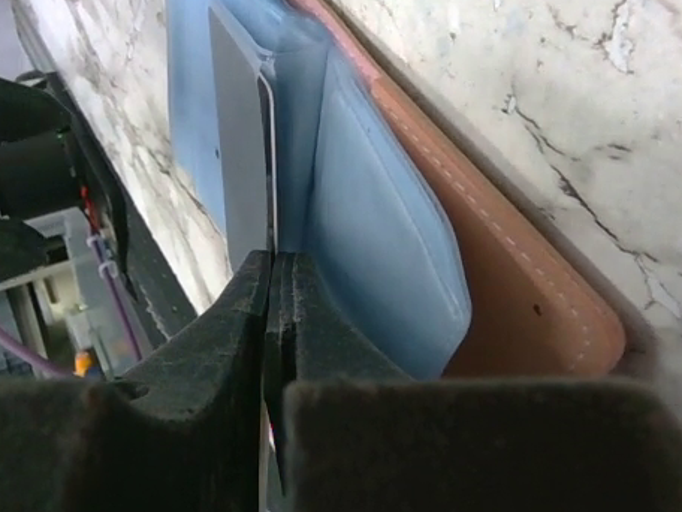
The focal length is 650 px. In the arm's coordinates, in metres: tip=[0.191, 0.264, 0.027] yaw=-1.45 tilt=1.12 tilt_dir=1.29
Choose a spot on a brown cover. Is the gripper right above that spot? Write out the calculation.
Brown cover: at (548, 331)
Spot straight below the gripper: (338, 243)
Gap right in the image ~ 0.064 m
Gap up in the image ~ 0.026 m (measured parallel to the ground, though from here the point appears below the landing spot)
Image right, in the arm's axes = (cos(yaw), sin(yaw)) = (cos(-1.45), sin(-1.45)) = (0.121, -0.993)
Image up, in the arm's axes = (-sin(yaw), cos(yaw)) = (0.993, 0.121)
Move = gap right * image right + gap up * image up = 0.064 * (0.121, -0.993) + 0.026 * (0.993, 0.121) = (0.034, -0.060) m
New position = tip + move = (0.191, 0.264) + (0.034, -0.060) = (0.225, 0.204) m
Length of the move = sqrt(0.034**2 + (-0.060)**2) = 0.069 m
Lined up (within 0.02 m)? 0.069 >= 0.02, so no
